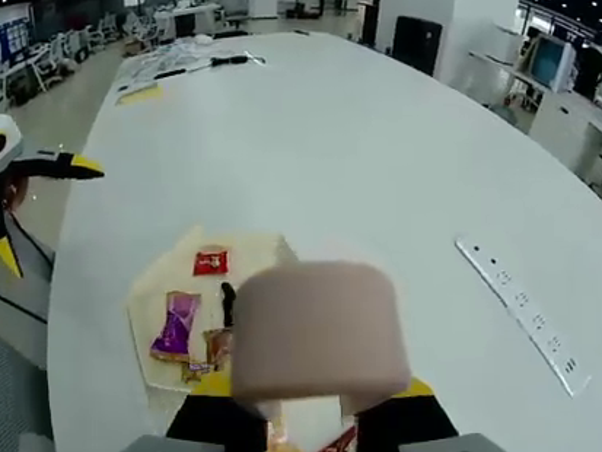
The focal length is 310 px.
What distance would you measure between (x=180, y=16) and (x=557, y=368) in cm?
599.9

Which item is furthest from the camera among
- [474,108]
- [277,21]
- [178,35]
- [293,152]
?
[277,21]

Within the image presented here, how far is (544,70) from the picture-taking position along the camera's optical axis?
4.870 feet

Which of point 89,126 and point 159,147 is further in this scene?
point 89,126

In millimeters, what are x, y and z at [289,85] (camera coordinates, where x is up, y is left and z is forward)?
(413, 37, 838)

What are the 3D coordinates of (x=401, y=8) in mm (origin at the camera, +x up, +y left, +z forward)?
(2196, -973, 2396)

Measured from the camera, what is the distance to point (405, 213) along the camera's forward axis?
1.494 ft

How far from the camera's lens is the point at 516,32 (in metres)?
1.617

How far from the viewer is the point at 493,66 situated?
2423 millimetres

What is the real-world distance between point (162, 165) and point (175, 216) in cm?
15.7

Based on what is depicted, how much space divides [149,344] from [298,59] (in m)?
1.122

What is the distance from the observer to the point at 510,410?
0.767 ft

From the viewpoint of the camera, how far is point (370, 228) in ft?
1.409

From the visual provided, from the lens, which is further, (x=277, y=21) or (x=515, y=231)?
(x=277, y=21)

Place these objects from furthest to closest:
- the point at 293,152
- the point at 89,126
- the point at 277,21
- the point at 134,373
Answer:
the point at 277,21 > the point at 89,126 > the point at 293,152 > the point at 134,373

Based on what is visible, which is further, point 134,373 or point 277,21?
point 277,21

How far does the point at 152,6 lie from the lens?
475.5 cm

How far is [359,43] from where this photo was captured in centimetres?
324.0

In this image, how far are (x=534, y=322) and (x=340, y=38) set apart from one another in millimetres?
1679

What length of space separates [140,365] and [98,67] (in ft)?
20.926

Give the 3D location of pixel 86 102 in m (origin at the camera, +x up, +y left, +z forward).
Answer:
(1.636, 2.841, 3.105)

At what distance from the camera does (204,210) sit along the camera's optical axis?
444 millimetres

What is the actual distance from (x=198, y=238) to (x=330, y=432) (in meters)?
0.268
